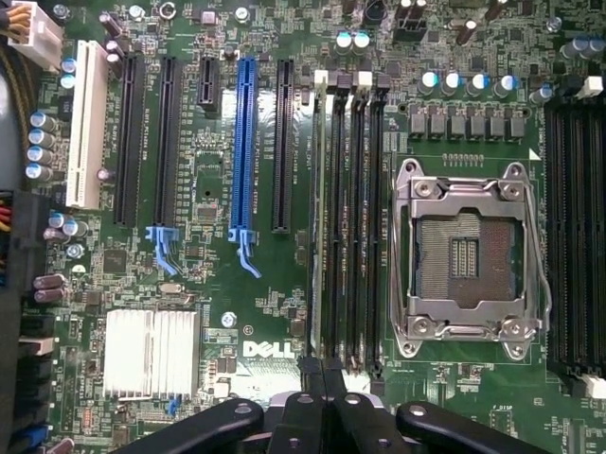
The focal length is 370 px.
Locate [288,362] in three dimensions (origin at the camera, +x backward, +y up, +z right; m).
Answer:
(-0.192, -0.068, -0.007)

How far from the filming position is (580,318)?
0.624 feet

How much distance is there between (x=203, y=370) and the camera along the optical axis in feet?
0.630

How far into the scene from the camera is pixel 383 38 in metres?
0.203

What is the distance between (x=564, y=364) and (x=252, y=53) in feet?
0.751

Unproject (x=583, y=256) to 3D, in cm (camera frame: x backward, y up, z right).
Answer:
(-19.2, -1.3, 14.7)

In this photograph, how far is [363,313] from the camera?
0.191 meters

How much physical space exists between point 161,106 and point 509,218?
191 millimetres

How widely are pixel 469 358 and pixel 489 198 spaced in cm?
8.4

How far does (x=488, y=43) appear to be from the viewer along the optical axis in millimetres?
202

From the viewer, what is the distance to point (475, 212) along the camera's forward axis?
7.55 inches

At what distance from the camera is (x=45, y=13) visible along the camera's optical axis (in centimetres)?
19.0

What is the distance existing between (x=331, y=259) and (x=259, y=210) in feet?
0.150

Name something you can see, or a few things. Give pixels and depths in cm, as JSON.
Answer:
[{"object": "thin pale strip", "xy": [321, 218], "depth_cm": 19.4}, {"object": "open socket", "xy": [464, 256], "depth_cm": 19.3}, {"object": "finned silver heatsink", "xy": [151, 352], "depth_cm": 18.3}]

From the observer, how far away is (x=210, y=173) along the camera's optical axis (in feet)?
0.652
